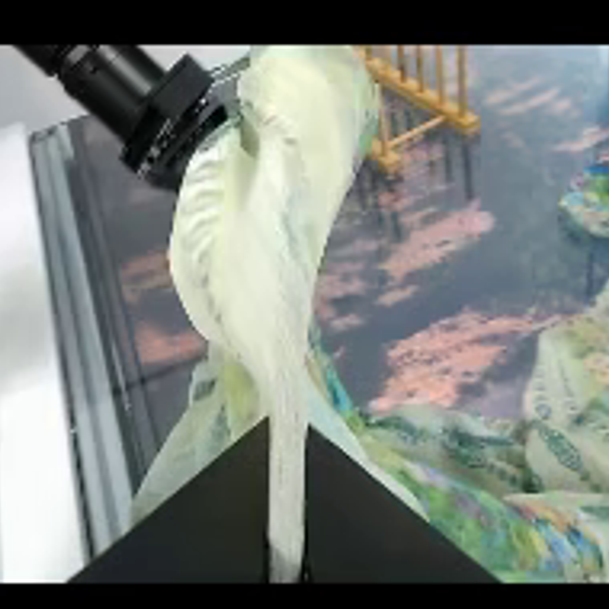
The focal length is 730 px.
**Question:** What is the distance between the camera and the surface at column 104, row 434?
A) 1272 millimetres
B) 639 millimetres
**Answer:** B

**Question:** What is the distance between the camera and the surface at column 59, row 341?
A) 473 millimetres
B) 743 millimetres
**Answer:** B

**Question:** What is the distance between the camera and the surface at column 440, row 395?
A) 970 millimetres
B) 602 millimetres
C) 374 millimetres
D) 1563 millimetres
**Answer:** B

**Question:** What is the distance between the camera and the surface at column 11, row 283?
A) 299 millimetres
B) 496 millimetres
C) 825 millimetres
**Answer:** C

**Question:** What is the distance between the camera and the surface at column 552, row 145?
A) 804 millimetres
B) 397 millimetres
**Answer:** A

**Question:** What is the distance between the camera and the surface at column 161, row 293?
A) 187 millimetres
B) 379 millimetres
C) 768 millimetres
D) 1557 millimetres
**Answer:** C

